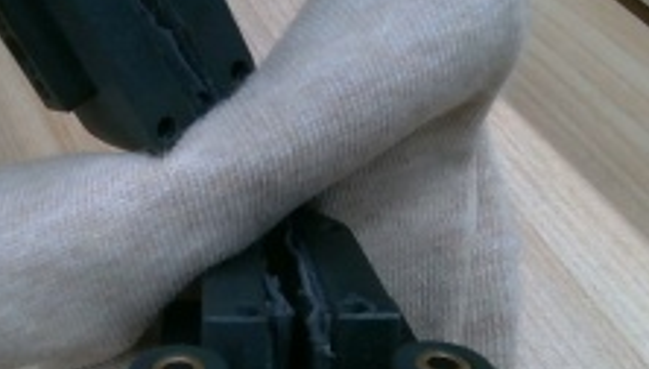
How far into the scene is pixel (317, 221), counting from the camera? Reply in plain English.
The distance between the camera and pixel (317, 221) comes out to 8.3 centimetres.

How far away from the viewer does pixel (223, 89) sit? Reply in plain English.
The picture puts pixel (223, 89) at a depth of 8.6 centimetres.

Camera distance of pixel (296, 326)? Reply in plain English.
Judging by eye, pixel (296, 326) is 6.7 centimetres from the camera.

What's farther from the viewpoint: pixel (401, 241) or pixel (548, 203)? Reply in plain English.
Comparing pixel (401, 241) with pixel (548, 203), the object at greater depth is pixel (548, 203).

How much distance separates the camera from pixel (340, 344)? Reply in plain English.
Relative to the camera, pixel (340, 344) sits at a depth of 6.2 centimetres.

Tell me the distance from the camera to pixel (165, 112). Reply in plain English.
Pixel (165, 112) is at a depth of 8.2 centimetres.

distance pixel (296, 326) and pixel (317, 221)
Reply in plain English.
Between pixel (296, 326) and pixel (317, 221), the distance is 1.9 centimetres.

